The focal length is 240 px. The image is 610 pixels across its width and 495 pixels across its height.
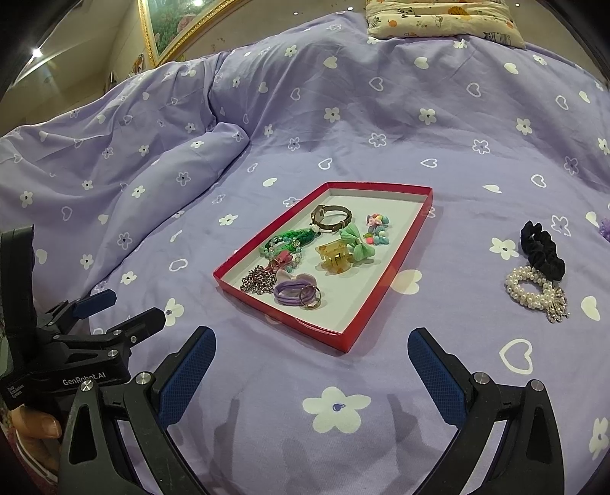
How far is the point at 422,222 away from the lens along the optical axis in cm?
29.9

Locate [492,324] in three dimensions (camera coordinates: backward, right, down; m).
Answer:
(-0.159, 0.163, 0.057)

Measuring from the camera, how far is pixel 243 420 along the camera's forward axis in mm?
141

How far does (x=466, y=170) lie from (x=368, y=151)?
0.225 meters

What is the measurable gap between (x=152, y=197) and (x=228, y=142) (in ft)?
1.025

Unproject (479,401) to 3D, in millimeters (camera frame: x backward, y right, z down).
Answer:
(-50, 54, 44)

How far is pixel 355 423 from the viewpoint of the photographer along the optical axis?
0.120m

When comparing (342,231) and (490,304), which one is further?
(342,231)

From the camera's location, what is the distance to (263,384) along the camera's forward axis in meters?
0.169

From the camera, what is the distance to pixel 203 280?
12.85 inches

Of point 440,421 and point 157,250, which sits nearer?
point 440,421

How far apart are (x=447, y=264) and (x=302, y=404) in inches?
8.13

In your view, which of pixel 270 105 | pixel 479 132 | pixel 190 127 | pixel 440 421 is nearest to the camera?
pixel 440 421

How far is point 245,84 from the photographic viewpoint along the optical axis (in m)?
0.597

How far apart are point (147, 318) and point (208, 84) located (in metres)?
0.960

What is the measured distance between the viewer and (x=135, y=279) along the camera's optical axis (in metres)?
0.385

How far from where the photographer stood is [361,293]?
23.9 centimetres

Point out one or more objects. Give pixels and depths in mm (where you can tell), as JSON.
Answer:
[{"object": "black scrunchie", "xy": [543, 251]}, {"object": "silver chain", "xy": [258, 281]}, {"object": "patterned pillow", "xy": [438, 19]}, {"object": "shallow red tray", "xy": [284, 309]}, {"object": "watch", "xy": [330, 217], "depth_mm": 388}, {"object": "pearl bracelet", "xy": [534, 291]}]
